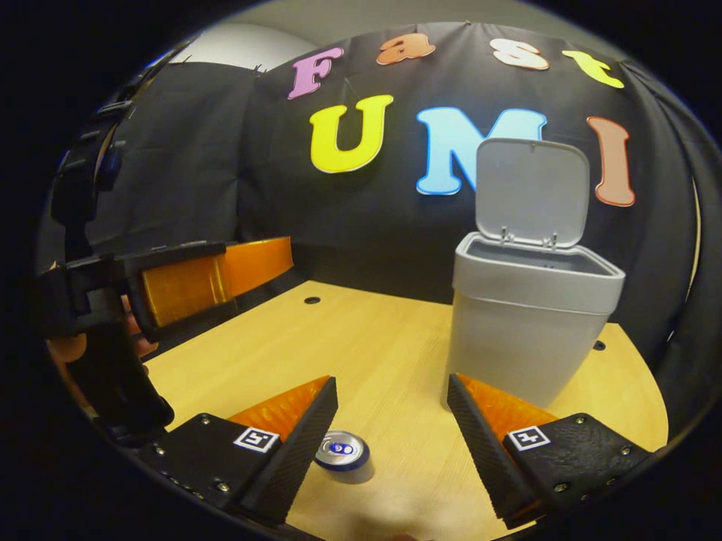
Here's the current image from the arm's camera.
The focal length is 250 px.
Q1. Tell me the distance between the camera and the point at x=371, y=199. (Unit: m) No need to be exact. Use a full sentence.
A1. By my estimate, the point at x=371, y=199 is 0.70m from the camera.

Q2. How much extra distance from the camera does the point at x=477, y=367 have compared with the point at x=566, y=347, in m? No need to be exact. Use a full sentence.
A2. How much farther the point at x=477, y=367 is than the point at x=566, y=347 from the camera: 0.07m.

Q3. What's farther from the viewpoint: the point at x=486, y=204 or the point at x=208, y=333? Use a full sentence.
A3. Measured from the camera, the farther of the point at x=486, y=204 and the point at x=208, y=333 is the point at x=208, y=333.

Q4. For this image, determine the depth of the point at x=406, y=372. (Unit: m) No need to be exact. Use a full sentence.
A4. The point at x=406, y=372 is at a depth of 0.40m.

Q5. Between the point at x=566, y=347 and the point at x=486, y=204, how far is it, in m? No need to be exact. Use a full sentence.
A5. The distance from the point at x=486, y=204 to the point at x=566, y=347 is 0.30m.

